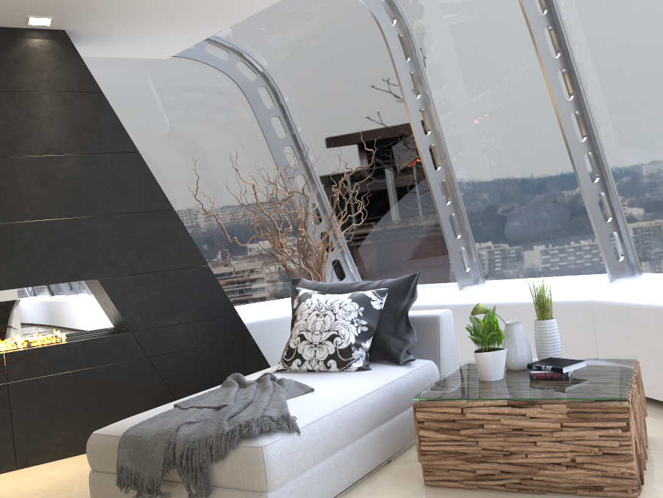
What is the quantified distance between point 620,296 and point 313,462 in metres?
2.40

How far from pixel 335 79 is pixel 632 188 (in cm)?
265

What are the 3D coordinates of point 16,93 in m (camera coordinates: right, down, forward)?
(-2.10, -1.04, 4.44)

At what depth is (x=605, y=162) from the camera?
15.0ft

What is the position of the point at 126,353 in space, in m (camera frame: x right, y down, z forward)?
(-1.44, 0.73, 4.68)

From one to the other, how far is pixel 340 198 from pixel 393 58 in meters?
1.66

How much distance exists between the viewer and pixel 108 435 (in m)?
3.27

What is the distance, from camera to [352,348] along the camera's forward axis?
391 cm

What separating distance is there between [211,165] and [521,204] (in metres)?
2.73

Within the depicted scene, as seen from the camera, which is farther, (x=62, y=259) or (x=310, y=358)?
(x=62, y=259)

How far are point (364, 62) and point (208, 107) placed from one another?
150 cm

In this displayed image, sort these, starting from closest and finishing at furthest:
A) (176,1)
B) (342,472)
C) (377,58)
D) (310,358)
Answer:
(342,472)
(310,358)
(176,1)
(377,58)

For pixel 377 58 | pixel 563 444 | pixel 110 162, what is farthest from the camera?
pixel 377 58

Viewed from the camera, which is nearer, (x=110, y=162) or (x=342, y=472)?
(x=342, y=472)

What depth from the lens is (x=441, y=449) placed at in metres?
3.12

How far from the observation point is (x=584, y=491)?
2.85m

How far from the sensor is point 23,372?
439 cm

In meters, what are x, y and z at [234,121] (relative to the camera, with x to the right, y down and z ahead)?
(-0.89, -1.17, 6.12)

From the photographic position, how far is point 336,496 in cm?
315

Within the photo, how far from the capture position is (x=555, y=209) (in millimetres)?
4962

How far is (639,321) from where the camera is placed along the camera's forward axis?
13.2 feet

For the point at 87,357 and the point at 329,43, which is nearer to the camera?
the point at 87,357

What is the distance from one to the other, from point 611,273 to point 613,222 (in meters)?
0.37
